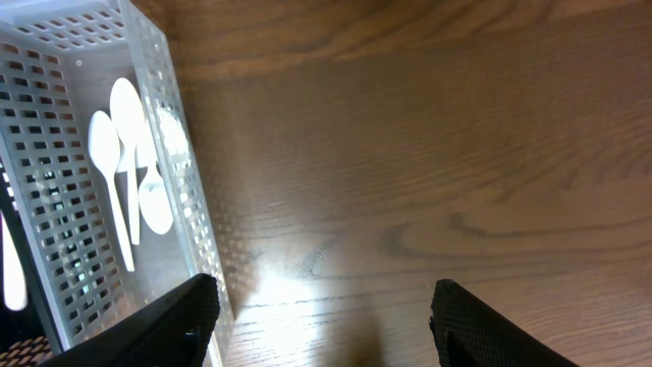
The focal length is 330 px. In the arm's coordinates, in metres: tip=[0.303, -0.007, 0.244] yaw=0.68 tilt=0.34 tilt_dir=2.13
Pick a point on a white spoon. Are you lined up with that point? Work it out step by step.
White spoon: at (127, 115)
Going straight down, the gripper lands at: (313, 192)
Error right in the picture ≈ -0.184 m
Error up in the picture ≈ 0.078 m
Picture right, in the arm's axes = (cos(yaw), sin(yaw)) = (cos(0.68), sin(0.68)) = (0.778, 0.629)
Picture up, in the arm's axes = (-sin(yaw), cos(yaw)) = (-0.629, 0.778)
Move = error right × picture right + error up × picture up = -0.184 × (0.778, 0.629) + 0.078 × (-0.629, 0.778) = (-0.192, -0.055) m
Target = tip + move = (0.303, -0.007) + (-0.192, -0.055) = (0.111, -0.062) m
Distance to move = √((-0.192)² + (-0.055)²) = 0.200 m
Lined up (within 0.02 m)? 0.200 ≥ 0.02, so no
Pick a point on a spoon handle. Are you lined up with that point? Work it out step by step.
Spoon handle: at (118, 219)
Going straight down, the gripper lands at: (313, 192)
Error right in the picture ≈ -0.203 m
Error up in the picture ≈ -0.029 m
Picture right, in the arm's axes = (cos(yaw), sin(yaw)) = (cos(0.68), sin(0.68)) = (0.778, 0.629)
Picture up, in the arm's axes = (-sin(yaw), cos(yaw)) = (-0.629, 0.778)
Move = error right × picture right + error up × picture up = -0.203 × (0.778, 0.629) + (-0.029) × (-0.629, 0.778) = (-0.140, -0.150) m
Target = tip + move = (0.303, -0.007) + (-0.140, -0.150) = (0.163, -0.157) m
Distance to move = √((-0.140)² + (-0.150)²) = 0.205 m
Lined up (within 0.02 m)? 0.205 ≥ 0.02, so no
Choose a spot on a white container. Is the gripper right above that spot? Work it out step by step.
White container: at (77, 44)
Going straight down, the gripper lands at: (313, 192)
Error right in the picture ≈ -0.224 m
Error up in the picture ≈ 0.143 m
Picture right, in the arm's axes = (cos(yaw), sin(yaw)) = (cos(0.68), sin(0.68)) = (0.778, 0.629)
Picture up, in the arm's axes = (-sin(yaw), cos(yaw)) = (-0.629, 0.778)
Move = error right × picture right + error up × picture up = -0.224 × (0.778, 0.629) + 0.143 × (-0.629, 0.778) = (-0.264, -0.030) m
Target = tip + move = (0.303, -0.007) + (-0.264, -0.030) = (0.039, -0.037) m
Distance to move = √((-0.264)² + (-0.030)²) = 0.266 m
Lined up (within 0.02 m)? 0.266 ≥ 0.02, so no
